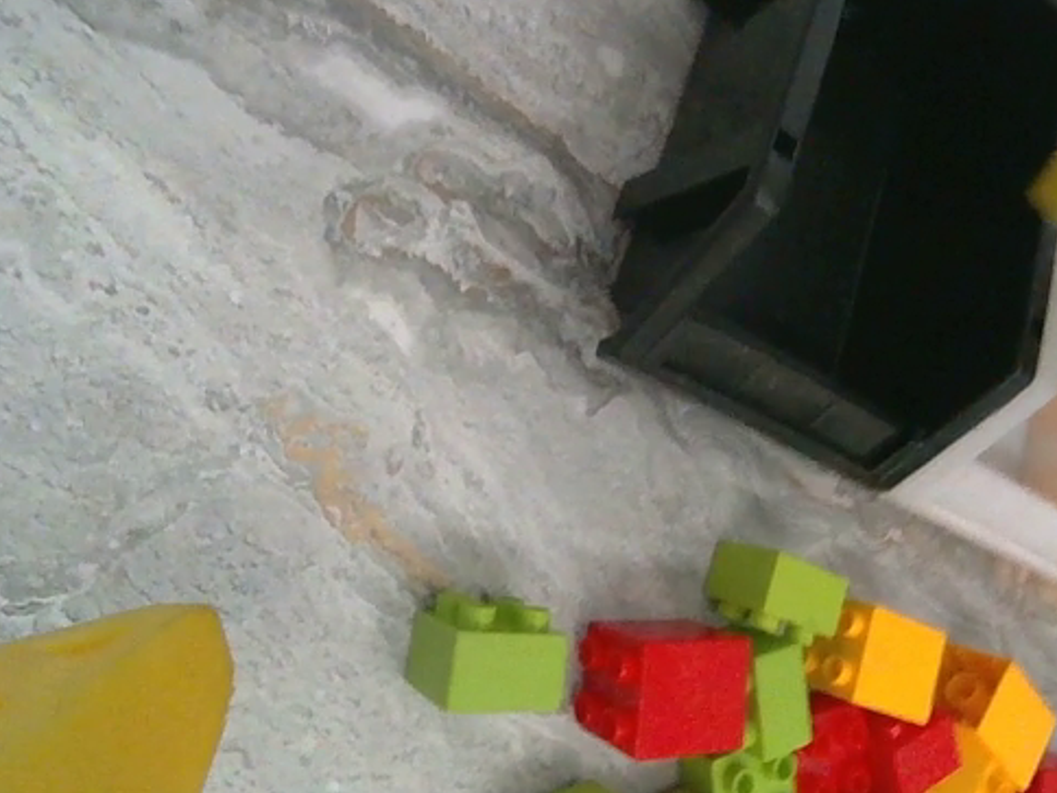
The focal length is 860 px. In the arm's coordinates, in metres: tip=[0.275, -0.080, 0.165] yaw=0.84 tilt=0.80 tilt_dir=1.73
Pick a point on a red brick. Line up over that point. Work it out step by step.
Red brick: pixel (667, 687)
Going straight down, the gripper lands at: (319, 539)
Gap right in the image ≈ 0.090 m
Gap up in the image ≈ -0.042 m
Image right, in the arm's axes = (cos(yaw), sin(yaw)) = (cos(0.84), sin(0.84)) = (0.667, 0.745)
Image up, in the arm's axes = (-sin(yaw), cos(yaw)) = (-0.745, 0.667)
Move = gap right × image right + gap up × image up = 0.090 × (0.667, 0.745) + (-0.042) × (-0.745, 0.667) = (0.091, 0.039) m
New position = tip + move = (0.275, -0.080) + (0.091, 0.039) = (0.366, -0.041) m
Distance to move = √(0.091² + 0.039²) = 0.099 m
Lined up already (within 0.02 m)? 0.099 ≥ 0.02, so no
